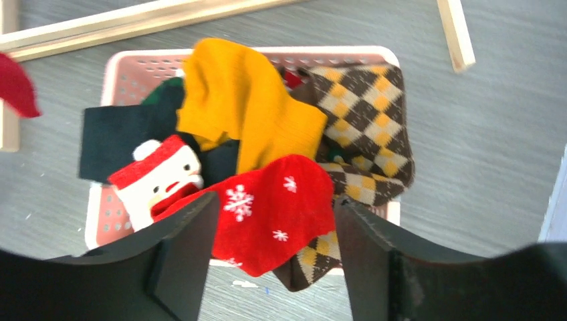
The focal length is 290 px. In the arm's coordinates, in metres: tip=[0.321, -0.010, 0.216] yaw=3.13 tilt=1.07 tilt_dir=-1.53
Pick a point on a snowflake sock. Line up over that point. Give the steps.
Snowflake sock: at (268, 221)
Spot straight below the gripper: (284, 205)
Error right in the image ≈ -0.012 m
Error up in the image ≈ -0.011 m
Image right, in the arm's axes = (cos(yaw), sin(yaw)) = (cos(3.13), sin(3.13)) = (-1.000, 0.012)
Image up, in the arm's axes = (-sin(yaw), cos(yaw)) = (-0.012, -1.000)
Move = error right * image right + error up * image up = -0.012 * (-1.000, 0.012) + (-0.011) * (-0.012, -1.000) = (0.012, 0.011) m
Goal = tip + move = (0.321, -0.010) + (0.012, 0.011) = (0.333, 0.001) m
Length of the move = sqrt(0.012^2 + 0.011^2) = 0.016 m
Already lined up (within 0.02 m)? 0.016 < 0.02, so yes
